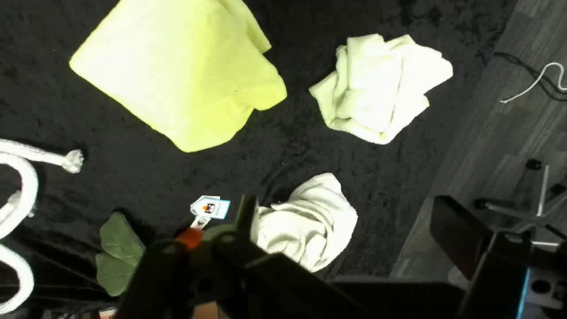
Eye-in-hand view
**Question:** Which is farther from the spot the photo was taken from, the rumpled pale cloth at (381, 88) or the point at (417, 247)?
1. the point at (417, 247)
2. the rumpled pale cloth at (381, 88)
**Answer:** 1

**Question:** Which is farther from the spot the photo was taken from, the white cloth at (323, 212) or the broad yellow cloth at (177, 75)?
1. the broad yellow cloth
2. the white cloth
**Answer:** 2

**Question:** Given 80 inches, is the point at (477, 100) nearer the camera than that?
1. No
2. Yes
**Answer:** 2

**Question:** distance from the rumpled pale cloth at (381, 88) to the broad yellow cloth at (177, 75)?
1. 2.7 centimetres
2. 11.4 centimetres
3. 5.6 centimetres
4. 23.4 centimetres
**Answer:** 4

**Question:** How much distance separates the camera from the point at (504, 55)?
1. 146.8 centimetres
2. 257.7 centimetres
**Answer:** 1

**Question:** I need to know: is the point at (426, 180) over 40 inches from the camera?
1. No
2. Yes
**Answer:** 1

